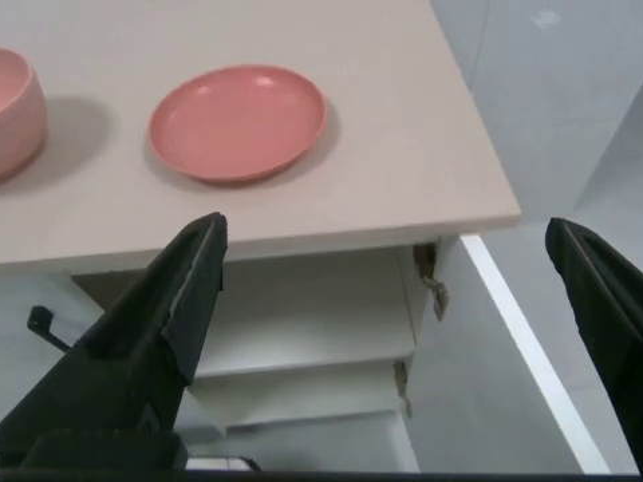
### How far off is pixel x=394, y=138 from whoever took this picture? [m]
0.419 m

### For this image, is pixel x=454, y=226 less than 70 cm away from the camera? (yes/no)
yes

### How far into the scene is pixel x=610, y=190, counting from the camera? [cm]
133.7 cm

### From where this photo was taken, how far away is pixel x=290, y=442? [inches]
38.9 in

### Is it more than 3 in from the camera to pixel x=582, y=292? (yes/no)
yes

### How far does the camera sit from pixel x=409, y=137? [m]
0.420 m

